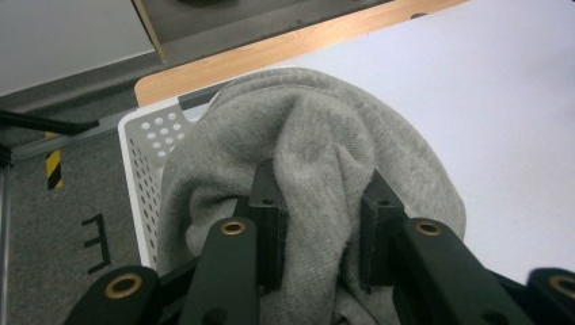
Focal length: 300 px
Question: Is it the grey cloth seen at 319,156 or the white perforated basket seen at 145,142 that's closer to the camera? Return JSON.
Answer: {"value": "grey cloth"}

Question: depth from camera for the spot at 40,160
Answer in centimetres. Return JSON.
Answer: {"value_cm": 121.6}

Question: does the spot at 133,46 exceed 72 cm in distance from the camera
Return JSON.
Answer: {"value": true}

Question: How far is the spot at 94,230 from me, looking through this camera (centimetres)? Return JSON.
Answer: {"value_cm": 104.4}

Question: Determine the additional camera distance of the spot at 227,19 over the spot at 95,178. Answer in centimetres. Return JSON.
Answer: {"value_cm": 53.5}

